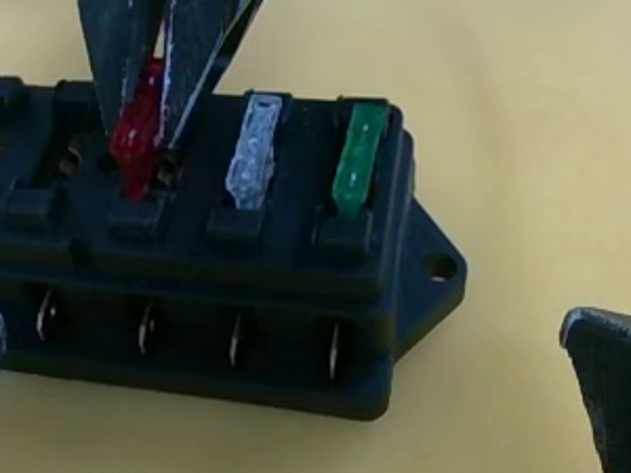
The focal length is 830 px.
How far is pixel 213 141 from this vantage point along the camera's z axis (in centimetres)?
13.3

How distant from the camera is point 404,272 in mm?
145

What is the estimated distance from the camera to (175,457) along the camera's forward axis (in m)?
0.134

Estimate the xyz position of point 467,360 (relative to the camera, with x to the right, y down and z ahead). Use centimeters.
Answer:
(2.5, 2.1, 14.4)

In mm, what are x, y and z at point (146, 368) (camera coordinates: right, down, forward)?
(-28, 21, 133)

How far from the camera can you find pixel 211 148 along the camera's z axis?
132mm

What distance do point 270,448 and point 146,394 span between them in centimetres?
2.4

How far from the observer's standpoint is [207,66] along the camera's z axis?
0.115 meters

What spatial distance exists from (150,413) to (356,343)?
0.038m

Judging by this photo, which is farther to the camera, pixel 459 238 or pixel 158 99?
pixel 459 238

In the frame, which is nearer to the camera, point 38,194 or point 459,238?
point 38,194

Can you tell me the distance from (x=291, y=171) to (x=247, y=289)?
0.064ft

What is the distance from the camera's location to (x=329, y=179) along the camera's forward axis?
126 millimetres

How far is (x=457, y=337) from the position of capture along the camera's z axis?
14.7 cm

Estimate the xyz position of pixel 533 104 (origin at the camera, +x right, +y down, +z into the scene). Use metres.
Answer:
(0.044, -0.027, 0.180)

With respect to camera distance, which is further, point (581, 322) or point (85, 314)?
point (85, 314)

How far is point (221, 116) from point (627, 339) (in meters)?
0.072

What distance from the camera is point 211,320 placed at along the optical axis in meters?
0.130

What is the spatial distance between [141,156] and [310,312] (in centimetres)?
3.4

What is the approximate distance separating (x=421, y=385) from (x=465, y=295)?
0.065 feet

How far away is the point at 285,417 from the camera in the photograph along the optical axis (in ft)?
0.453
